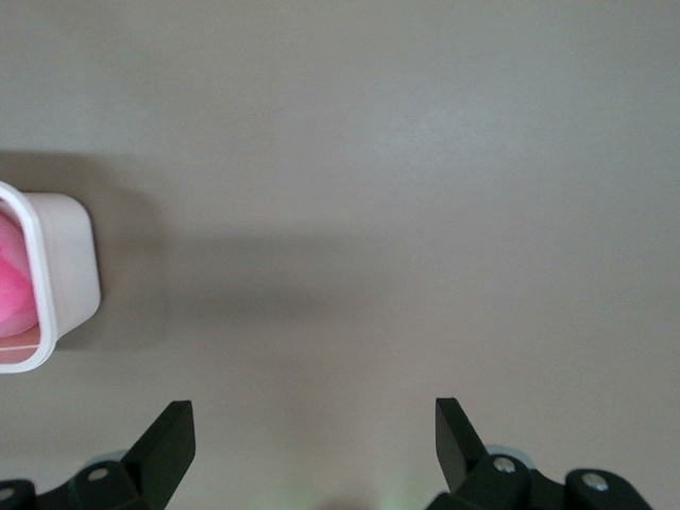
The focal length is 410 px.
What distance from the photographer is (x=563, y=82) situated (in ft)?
1.73

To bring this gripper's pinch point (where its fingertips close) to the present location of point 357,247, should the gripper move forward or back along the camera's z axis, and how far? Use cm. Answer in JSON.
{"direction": "forward", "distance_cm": 42.7}

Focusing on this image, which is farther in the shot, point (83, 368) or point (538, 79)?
point (83, 368)

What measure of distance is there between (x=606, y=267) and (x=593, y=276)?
21 millimetres

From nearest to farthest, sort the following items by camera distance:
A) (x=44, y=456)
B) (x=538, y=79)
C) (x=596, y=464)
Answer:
1. (x=538, y=79)
2. (x=596, y=464)
3. (x=44, y=456)

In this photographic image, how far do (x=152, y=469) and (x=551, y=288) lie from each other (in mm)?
582

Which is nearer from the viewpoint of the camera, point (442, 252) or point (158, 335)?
point (442, 252)

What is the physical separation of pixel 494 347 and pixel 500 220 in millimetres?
189

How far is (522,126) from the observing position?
542 mm

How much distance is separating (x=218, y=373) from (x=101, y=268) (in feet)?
0.79

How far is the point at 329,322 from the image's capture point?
0.62 meters

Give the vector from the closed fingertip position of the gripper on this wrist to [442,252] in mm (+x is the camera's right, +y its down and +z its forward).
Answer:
(152, -66, 419)

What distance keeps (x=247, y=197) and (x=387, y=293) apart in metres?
0.24

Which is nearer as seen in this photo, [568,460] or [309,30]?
[309,30]

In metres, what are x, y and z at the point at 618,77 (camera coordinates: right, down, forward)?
(0.353, -0.230, 0.521)

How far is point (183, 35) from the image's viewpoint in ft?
1.81

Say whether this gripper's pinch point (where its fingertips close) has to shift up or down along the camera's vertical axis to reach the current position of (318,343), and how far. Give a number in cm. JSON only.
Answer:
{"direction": "down", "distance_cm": 7.2}

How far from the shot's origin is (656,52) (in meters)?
0.51

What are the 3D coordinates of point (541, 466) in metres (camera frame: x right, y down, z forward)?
(0.311, 0.329, 0.637)

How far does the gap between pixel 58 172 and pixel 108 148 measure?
88mm

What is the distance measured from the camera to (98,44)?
0.56 meters

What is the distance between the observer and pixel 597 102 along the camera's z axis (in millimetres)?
529

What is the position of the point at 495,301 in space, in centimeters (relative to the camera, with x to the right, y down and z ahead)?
(22.0, 6.4, 59.1)

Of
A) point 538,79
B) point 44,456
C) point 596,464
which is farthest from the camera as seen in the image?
point 44,456

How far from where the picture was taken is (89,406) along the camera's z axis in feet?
2.22

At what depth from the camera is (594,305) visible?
1.907 feet

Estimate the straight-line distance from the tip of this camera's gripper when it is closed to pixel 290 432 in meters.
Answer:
0.55
